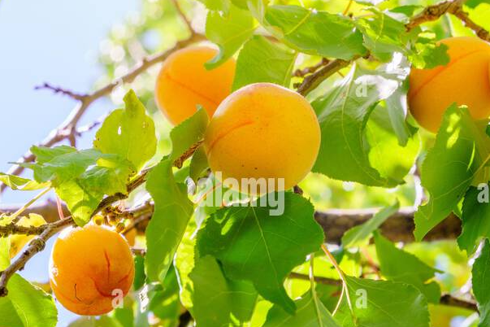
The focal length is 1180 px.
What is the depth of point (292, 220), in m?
0.521
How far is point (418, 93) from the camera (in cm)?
58.7
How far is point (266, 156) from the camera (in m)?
0.496
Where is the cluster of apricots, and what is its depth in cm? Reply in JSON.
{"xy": [240, 121], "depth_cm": 49.7}
